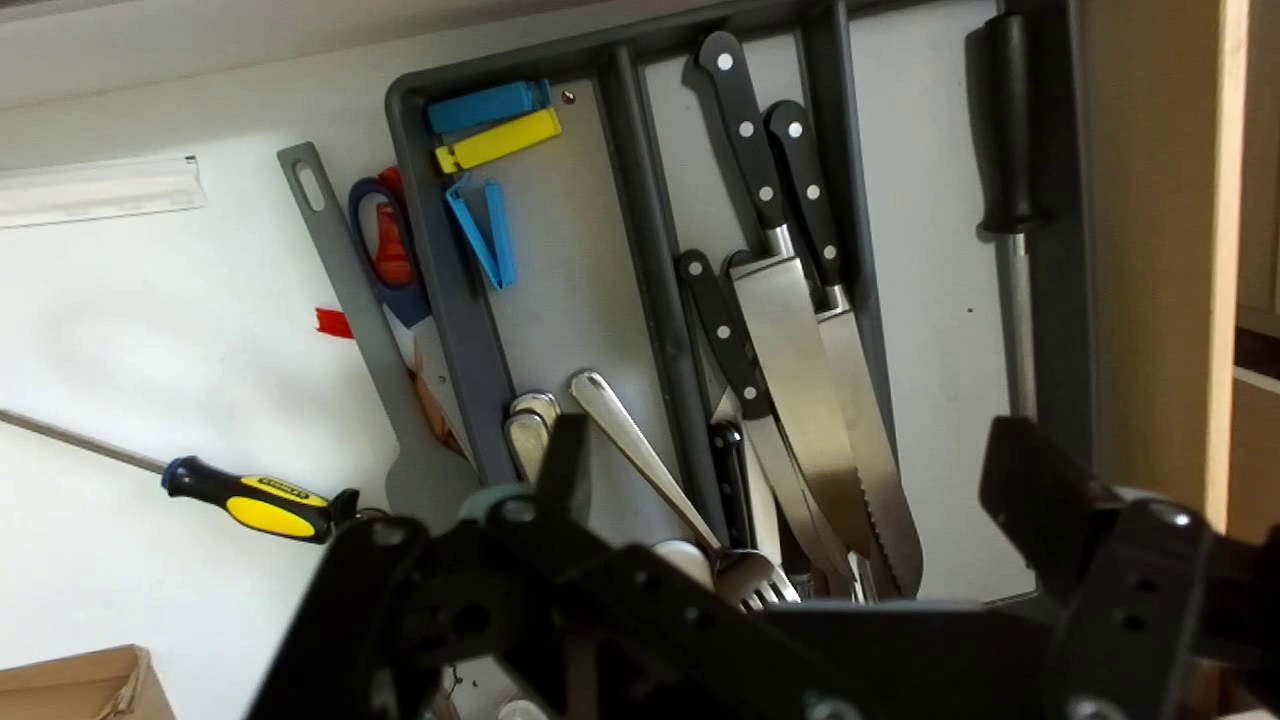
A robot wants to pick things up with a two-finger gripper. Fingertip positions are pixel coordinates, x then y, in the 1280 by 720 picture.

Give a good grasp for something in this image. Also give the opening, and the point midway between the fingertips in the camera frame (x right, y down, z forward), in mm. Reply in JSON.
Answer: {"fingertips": [[225, 533], [299, 445]], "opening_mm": 74, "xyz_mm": [-224, 74, 428]}

